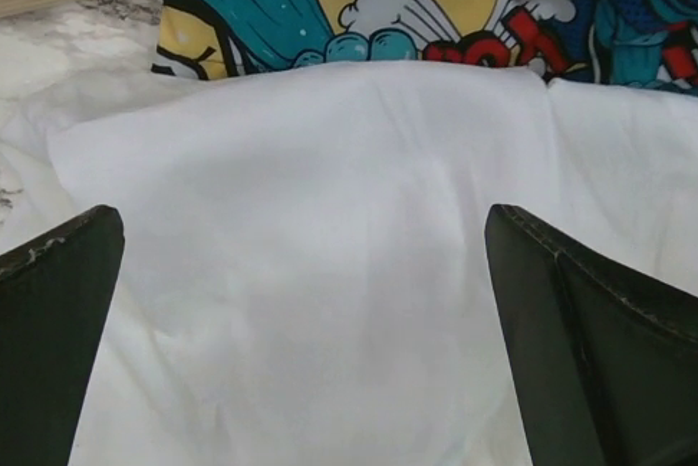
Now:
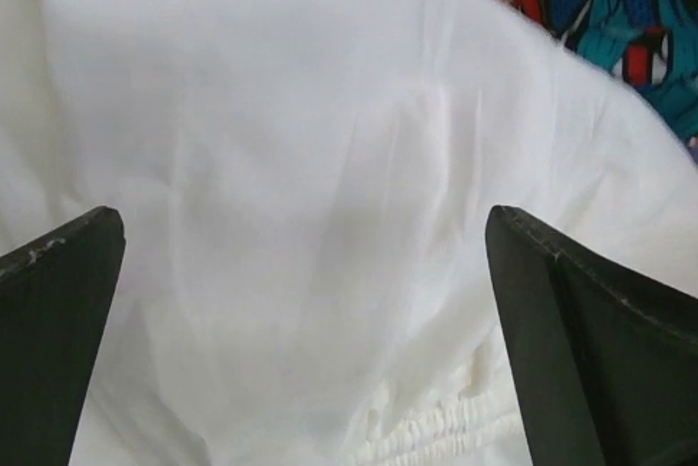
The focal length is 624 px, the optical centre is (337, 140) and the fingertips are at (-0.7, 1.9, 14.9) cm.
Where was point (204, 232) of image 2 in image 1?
[263, 339]
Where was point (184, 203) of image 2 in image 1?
[244, 319]
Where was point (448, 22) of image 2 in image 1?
[413, 101]
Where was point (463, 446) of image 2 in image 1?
out of view
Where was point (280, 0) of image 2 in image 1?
[253, 137]
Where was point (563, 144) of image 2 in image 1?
[605, 173]
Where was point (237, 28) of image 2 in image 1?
[225, 169]
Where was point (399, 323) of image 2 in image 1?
[454, 393]
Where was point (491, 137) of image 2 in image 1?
[492, 190]
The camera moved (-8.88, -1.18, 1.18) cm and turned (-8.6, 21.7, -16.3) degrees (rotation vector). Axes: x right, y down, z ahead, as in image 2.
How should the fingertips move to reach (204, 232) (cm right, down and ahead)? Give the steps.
Same point in image 1: (263, 339)
Lens distortion: small
Without the rotation = (263, 339) rotated by (8.6, -21.7, 16.3) degrees = (-39, 193)
Disparity in x = -39 − 204 = -243 px
Pixels from centre = -39 − 337 = -376 px
Depth = (focal length × move right − pixels from centre × move ahead) / disparity = (624 × (-8.88) − (-376) × 1.18) / (-243) = (-5541.12 − (-443.68)) / (-243) = -5097.44 / (-243) = 21.0 cm
Right of the camera = (x − centre x) × depth / focal length = (204 − 337) × 21.0 / 624 = -4.5 cm
Down from the camera = (y − centre y) × depth / focal length = (232 − 140) × 21.0 / 624 = 3.1 cm
From the fingertips = (right, down, depth) − fingertips = (-4.5, 3.1, 21.0) − (-0.7, 1.9, 14.9) = (-3.8, 1.2, 6.1) cm
If I closed now, would that point be between the fingertips? no
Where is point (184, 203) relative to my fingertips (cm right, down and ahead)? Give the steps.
Same point in image 1: (244, 319)
Lens distortion: small
Without the rotation = (244, 319) rotated by (8.6, -21.7, 16.3) degrees = (-58, 167)
Disparity in x = -58 − 184 = -242 px
Pixels from centre = -58 − 337 = -395 px
Depth = (focal length × move right − pixels from centre × move ahead) / disparity = (624 × (-8.88) − (-395) × 1.18) / (-242) = (-5541.12 − (-466.1)) / (-242) = -5075.02 / (-242) = 21.0 cm
Right of the camera = (x − centre x) × depth / focal length = (184 − 337) × 21.0 / 624 = -5.1 cm
Down from the camera = (y − centre y) × depth / focal length = (203 − 140) × 21.0 / 624 = 2.1 cm
From the fingertips = (right, down, depth) − fingertips = (-5.1, 2.1, 21.0) − (-0.7, 1.9, 14.9) = (-4.4, 0.2, 6.1) cm
If I closed now, would that point be between the fingertips? no
